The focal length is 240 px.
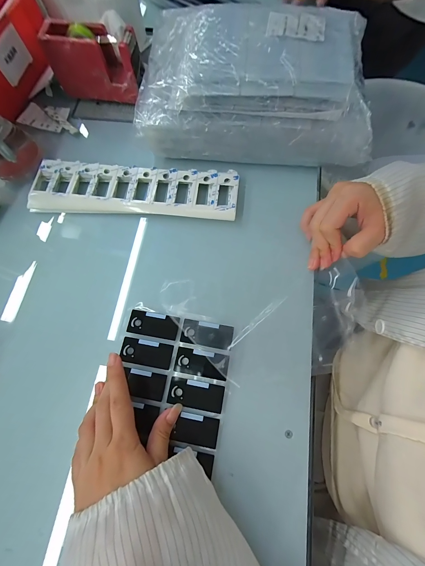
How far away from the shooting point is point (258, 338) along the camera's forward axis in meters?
0.281

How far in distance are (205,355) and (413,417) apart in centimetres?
20.1

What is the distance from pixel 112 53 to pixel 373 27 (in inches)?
33.57

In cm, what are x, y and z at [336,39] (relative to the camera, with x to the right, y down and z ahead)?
(14.6, -28.8, 28.8)

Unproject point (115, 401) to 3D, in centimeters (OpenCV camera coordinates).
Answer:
(-9.0, 11.0, 22.6)

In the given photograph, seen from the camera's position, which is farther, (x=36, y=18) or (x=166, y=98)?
(x=36, y=18)

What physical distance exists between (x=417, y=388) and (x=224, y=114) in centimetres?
35.7

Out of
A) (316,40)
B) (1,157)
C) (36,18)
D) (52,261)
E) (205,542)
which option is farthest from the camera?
(52,261)

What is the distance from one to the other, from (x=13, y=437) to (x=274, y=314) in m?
0.564

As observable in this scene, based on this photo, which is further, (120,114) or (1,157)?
(120,114)

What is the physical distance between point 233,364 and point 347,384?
17.8 cm

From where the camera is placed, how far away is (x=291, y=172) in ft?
1.187

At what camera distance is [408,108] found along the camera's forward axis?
723mm

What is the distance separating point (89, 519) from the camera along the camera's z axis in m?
0.180

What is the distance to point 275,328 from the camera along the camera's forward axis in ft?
0.934

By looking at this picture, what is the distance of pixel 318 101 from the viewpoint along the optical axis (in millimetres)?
281

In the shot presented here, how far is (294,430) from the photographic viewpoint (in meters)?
0.258

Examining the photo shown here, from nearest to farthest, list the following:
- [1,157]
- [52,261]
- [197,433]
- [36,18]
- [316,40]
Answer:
[197,433]
[316,40]
[1,157]
[36,18]
[52,261]

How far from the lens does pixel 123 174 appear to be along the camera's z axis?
0.347m

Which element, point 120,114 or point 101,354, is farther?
point 101,354

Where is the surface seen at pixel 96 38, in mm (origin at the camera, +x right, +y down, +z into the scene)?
(-163, -342, 341)

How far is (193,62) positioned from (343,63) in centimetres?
17.2

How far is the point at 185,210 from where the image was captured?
1.068 feet
